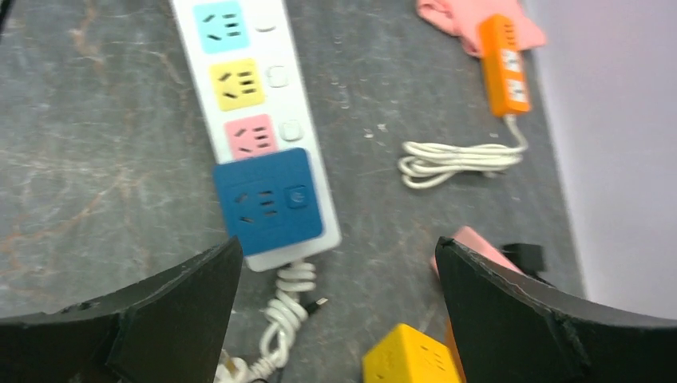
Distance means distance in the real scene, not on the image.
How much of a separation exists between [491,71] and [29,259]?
0.566 meters

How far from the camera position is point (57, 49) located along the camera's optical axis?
0.882 ft

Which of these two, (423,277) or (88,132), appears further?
(423,277)

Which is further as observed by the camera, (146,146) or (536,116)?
(536,116)

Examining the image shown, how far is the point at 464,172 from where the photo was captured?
451mm

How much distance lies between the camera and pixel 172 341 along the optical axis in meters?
0.074

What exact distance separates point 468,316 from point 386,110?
351mm

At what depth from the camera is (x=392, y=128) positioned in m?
0.412

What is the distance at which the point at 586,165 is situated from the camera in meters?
0.545

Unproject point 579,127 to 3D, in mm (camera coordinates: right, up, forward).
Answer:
(397, 107, 561)

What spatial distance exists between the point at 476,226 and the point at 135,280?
37.5cm

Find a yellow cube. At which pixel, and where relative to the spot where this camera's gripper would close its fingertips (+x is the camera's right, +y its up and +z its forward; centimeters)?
[407,361], offset (5.4, -10.9, 10.6)

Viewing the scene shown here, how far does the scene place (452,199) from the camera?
1.407 feet

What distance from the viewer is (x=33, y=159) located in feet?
0.804

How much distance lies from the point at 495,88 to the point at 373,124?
0.761 feet

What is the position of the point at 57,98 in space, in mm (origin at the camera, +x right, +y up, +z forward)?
(-213, 72, 261)

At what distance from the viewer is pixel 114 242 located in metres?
0.255

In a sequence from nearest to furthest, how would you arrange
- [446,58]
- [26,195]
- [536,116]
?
[26,195] < [446,58] < [536,116]
